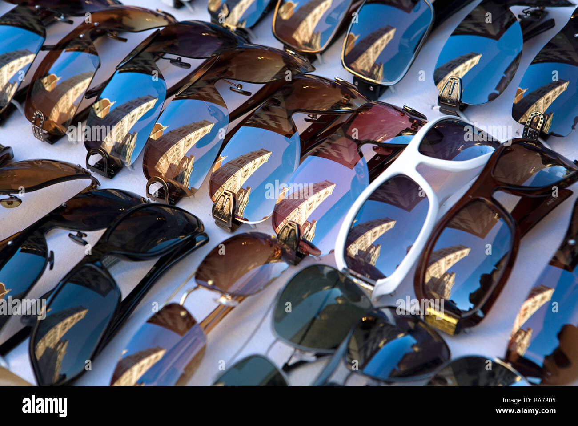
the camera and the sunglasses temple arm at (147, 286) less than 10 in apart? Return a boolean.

false

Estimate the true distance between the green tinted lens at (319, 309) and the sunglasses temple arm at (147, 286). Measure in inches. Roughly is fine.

approx. 4 in

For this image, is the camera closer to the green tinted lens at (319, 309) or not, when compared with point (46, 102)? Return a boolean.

true

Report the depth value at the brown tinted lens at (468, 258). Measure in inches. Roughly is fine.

approx. 18 in

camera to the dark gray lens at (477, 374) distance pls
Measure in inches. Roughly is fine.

approx. 17 in

